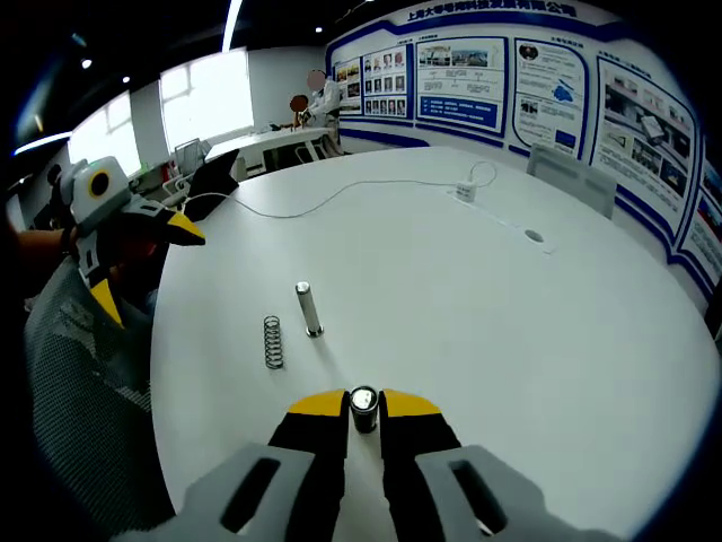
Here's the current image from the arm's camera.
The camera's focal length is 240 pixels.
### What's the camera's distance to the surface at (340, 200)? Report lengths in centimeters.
~44.9 centimeters.

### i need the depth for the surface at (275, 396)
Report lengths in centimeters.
~16.5 centimeters.

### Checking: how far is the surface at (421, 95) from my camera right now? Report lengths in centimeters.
~215.0 centimeters.

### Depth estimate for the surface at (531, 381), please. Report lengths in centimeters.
~16.2 centimeters.

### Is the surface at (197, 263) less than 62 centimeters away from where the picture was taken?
Yes.

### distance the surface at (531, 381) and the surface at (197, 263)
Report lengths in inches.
~17.9 inches.

